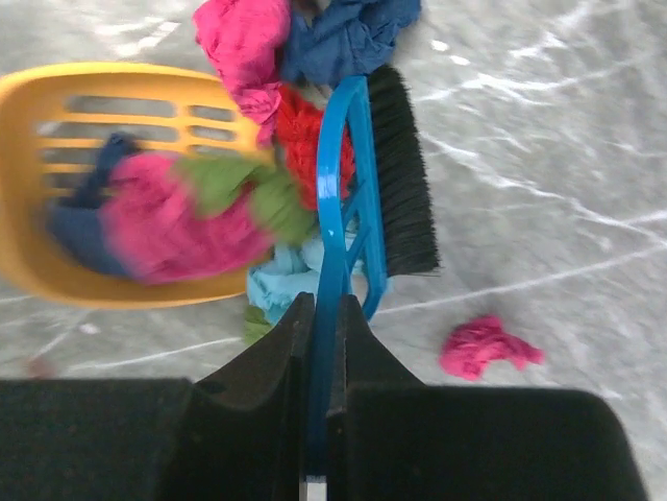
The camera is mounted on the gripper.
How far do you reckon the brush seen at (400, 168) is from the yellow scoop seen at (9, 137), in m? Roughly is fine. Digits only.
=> 0.15
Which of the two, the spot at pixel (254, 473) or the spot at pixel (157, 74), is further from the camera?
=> spot at pixel (157, 74)
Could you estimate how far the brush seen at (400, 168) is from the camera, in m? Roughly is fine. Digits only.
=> 0.20
